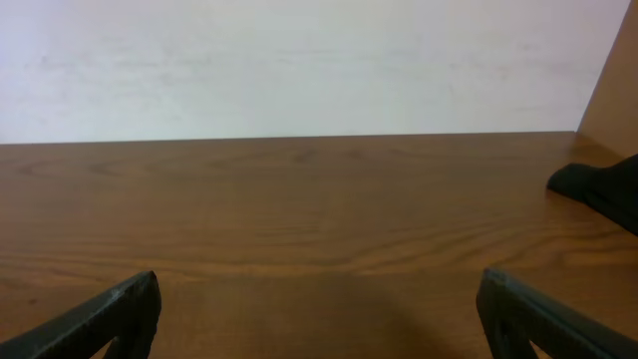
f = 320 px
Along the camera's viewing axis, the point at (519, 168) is 20.0 in out.
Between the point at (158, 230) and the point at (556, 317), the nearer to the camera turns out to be the point at (556, 317).
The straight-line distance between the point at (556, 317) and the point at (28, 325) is 14.7 in.
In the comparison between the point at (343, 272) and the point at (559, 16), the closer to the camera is the point at (343, 272).
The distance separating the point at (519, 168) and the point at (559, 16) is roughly 10.6 in.
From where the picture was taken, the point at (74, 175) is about 19.3 in away.
